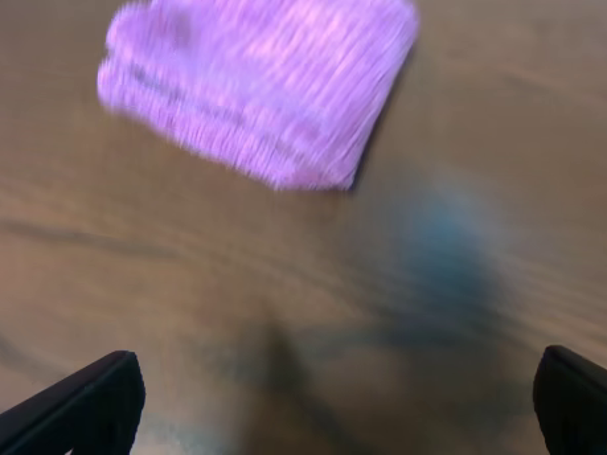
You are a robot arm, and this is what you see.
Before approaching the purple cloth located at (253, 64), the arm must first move 4 cm left and 4 cm up.
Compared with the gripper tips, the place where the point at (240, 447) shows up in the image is lower.
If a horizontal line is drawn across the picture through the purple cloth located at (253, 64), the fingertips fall below it.
